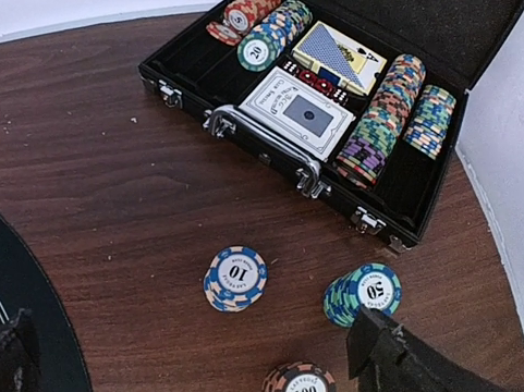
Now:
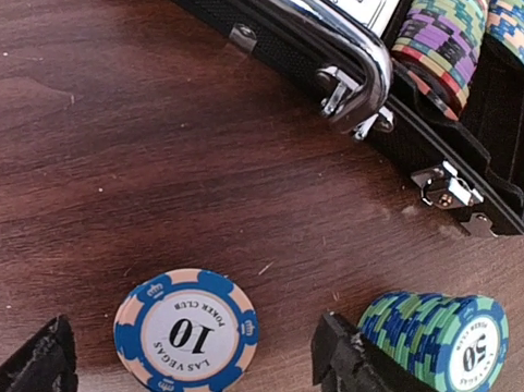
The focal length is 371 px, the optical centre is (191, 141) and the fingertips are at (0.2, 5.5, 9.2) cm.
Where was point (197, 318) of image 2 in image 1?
[241, 265]
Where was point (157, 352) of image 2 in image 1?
[224, 279]
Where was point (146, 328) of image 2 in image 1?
[220, 269]
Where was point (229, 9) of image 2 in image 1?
[257, 146]
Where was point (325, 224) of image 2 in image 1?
[304, 242]
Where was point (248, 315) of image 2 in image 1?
[262, 266]
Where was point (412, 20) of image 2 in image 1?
[348, 141]
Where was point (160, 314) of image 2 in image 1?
[226, 263]
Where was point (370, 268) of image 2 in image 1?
[331, 265]
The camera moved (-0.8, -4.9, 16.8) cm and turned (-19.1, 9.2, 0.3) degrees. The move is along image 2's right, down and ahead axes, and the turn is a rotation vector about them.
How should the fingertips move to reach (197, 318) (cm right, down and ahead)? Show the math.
Match in image 1: (241, 265)
Lens distortion: significant, but it mostly cancels in the depth
Without the rotation = (241, 265) rotated by (19.1, -9.2, -0.3) degrees = (180, 136)
Parallax in y = 136 - 318 = -182 px
Pixels from centre = 136 - 141 = -5 px
Depth = (focal length · move down - pixels from centre · move ahead) / parallax = (371 · (-4.9) - (-5) · 16.8) / (-182) = (-1817.9 - (-84)) / (-182) = -1733.9 / (-182) = 9.5 cm
Right of the camera ≈ 0.2 cm
Down from the camera ≈ 5.0 cm
From the fingertips = (right, down, depth) - fingertips = (0.2, 5.0, 9.5) - (0.2, 5.5, 9.2) = (0.0, -0.5, 0.3) cm
If I closed now, would that point be between the fingertips? maybe
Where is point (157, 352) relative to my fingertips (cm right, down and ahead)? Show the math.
Match in image 1: (224, 279)
Lens distortion: significant, but it mostly cancels in the depth
Without the rotation = (224, 279) rotated by (19.1, -9.2, -0.3) degrees = (164, 149)
Parallax in y = 149 - 352 = -203 px
Pixels from centre = 149 - 141 = 8 px
Depth = (focal length · move down - pixels from centre · move ahead) / parallax = (371 · (-4.9) - 8 · 16.8) / (-203) = (-1817.9 - 134.4) / (-203) = -1952.3 / (-203) = 9.6 cm
Right of the camera ≈ -1.0 cm
Down from the camera ≈ 6.2 cm
From the fingertips = (right, down, depth) - fingertips = (-1.0, 6.2, 9.6) - (0.2, 5.5, 9.2) = (-1.2, 0.7, 0.4) cm
If I closed now, would that point be between the fingertips? yes
